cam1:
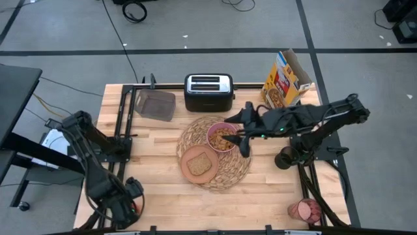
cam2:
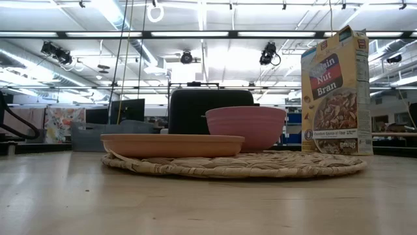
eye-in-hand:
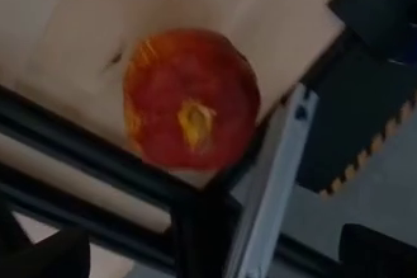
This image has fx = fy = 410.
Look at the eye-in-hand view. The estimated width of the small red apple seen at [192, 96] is 7.0 cm.
